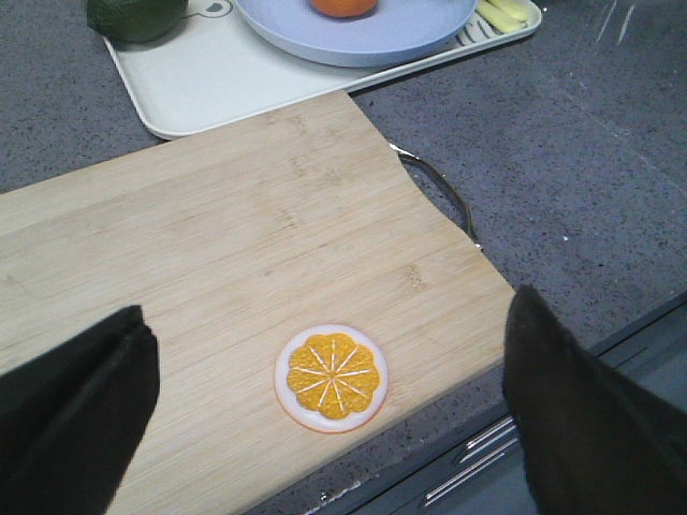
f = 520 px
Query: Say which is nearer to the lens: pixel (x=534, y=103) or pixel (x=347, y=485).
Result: Pixel (x=347, y=485).
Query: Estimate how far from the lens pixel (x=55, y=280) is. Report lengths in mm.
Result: 302 millimeters.
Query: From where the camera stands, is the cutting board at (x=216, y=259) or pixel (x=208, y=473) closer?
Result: Pixel (x=208, y=473).
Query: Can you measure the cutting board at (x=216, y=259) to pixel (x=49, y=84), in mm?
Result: 242 millimeters.
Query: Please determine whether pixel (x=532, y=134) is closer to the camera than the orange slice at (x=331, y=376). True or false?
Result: False.
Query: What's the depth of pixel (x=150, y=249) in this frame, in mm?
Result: 318 millimeters.
